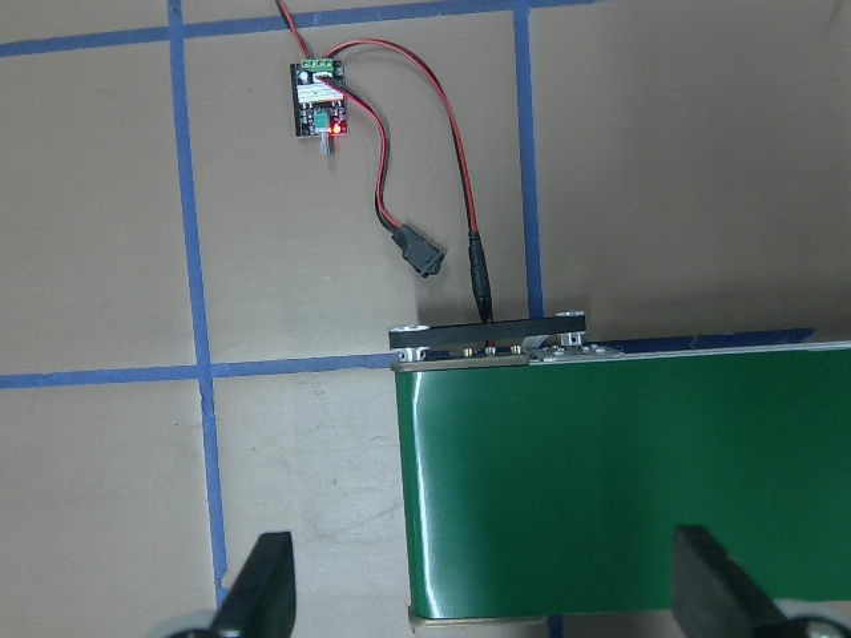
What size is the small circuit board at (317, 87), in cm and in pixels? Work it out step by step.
Real size ≈ 5.0 cm
Endpoints: (315, 60), (322, 136)
Size in pixels = sqrt((322 - 315)^2 + (136 - 60)^2) = 76 px
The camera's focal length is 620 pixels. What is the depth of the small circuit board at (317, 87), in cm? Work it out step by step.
Depth = focal length * real size / size in pixels = 620 * 5.0 / 76 = 40.8 cm
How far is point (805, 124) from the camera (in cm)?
41.1
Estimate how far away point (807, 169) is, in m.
0.412
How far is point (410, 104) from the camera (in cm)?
42.3
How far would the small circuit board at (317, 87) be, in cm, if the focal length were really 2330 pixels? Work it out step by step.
Depth = focal length * real size / size in pixels = 2330 * 5.0 / 76 = 153.3 cm
